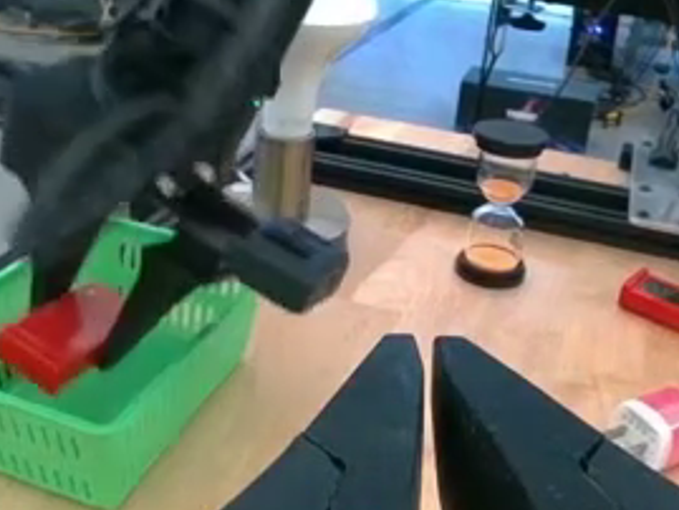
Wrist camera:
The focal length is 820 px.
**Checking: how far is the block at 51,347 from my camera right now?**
Around 33.4 centimeters.

